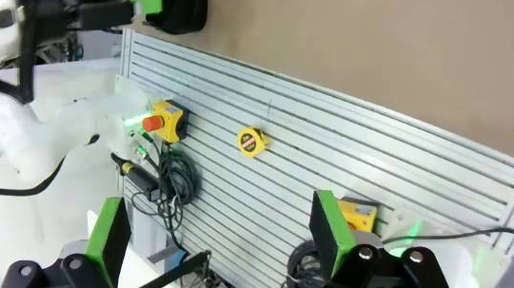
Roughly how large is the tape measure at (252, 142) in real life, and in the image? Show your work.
Physical size ≈ 5.8 cm
Endpoints: (243, 129), (259, 152)
Size in pixels = sqrt((259 - 243)^2 + (152 - 129)^2) = 28 px
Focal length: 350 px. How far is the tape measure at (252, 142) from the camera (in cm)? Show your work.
Distance = focal length * physical size / size in pixels = 350 * 5.8 / 28 = 72.5 cm
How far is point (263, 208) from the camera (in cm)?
72.0
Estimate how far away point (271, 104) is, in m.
0.66
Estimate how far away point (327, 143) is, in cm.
59.3
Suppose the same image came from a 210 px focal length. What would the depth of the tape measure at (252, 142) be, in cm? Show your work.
Distance = focal length * physical size / size in pixels = 210 * 5.8 / 28 = 43.5 cm
